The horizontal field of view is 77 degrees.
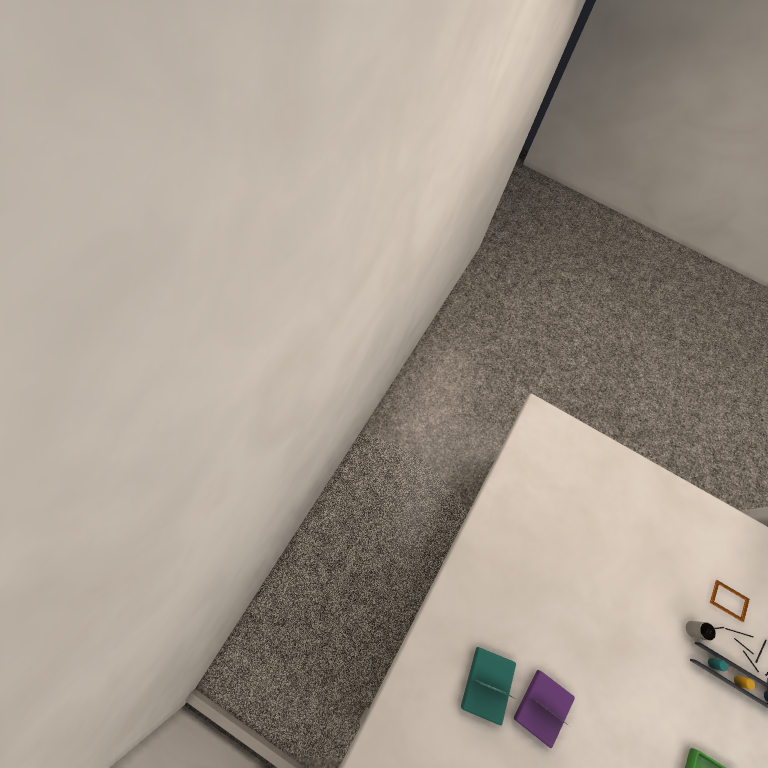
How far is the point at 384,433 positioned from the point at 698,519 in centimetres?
164.4

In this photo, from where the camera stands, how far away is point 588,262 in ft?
11.716

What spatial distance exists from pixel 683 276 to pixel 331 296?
3517 millimetres

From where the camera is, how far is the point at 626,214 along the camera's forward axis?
12.343ft

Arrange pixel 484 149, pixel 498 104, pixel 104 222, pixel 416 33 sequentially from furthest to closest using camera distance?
pixel 484 149 > pixel 498 104 > pixel 416 33 > pixel 104 222

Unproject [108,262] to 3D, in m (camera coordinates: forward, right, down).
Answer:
(0.443, -0.254, -0.112)

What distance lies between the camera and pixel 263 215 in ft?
2.100

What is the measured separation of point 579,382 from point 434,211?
2.064m

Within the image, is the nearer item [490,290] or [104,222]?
[104,222]

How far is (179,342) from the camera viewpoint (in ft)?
2.033

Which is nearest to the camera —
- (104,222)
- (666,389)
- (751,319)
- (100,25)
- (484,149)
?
(100,25)

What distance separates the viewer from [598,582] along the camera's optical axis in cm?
203.0

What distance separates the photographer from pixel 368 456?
287.7 cm

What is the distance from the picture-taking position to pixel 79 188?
37.7cm

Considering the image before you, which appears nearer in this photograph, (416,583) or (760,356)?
(416,583)

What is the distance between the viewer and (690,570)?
6.835 ft

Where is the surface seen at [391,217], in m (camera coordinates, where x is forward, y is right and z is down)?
(1.166, 0.018, -0.405)

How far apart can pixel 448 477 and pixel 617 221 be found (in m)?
2.486

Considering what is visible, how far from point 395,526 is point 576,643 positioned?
1.099m

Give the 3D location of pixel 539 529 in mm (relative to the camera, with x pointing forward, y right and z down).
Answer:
(2091, 678, 634)

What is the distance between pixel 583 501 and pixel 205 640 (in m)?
1.705

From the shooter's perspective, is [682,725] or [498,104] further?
[682,725]

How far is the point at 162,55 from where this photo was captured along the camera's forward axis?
15.00 inches
